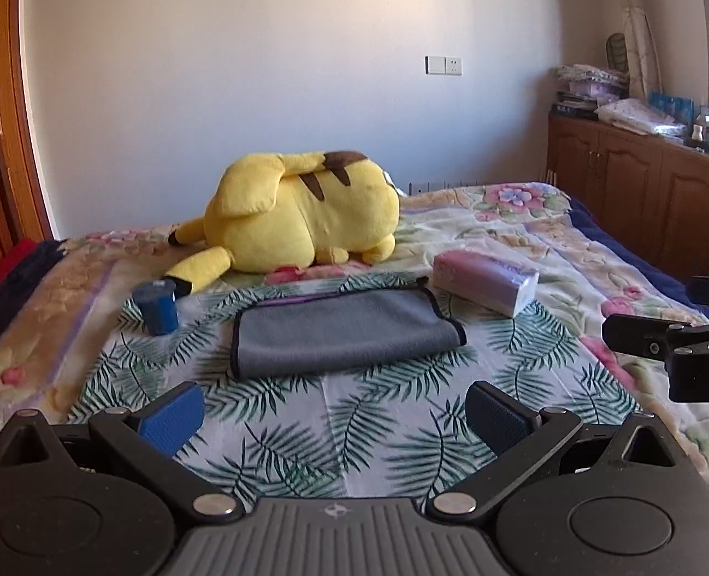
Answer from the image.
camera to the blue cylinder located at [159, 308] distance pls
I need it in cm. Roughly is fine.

I'd estimate 53cm.

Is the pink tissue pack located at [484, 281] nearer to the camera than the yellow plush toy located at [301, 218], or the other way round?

Should be the pink tissue pack.

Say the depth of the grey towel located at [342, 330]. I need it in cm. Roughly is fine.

I'd say 54cm.

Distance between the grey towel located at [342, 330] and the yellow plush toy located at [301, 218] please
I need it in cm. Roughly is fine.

About 29cm apart.

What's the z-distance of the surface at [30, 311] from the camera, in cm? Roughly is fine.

57cm or so.

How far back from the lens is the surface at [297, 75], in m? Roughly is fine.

Its depth is about 1.51m.

